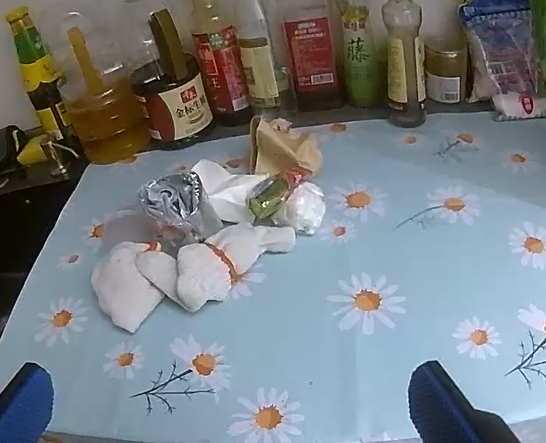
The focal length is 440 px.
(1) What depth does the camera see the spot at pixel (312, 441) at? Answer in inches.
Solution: 11.2in.
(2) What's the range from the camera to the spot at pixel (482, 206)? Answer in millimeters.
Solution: 430mm.
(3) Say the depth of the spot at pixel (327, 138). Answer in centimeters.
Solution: 57.1cm.
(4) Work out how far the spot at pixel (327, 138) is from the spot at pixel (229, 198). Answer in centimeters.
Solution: 19.0cm.
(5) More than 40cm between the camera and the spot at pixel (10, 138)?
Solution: Yes.
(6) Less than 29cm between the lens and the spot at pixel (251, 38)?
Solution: No.
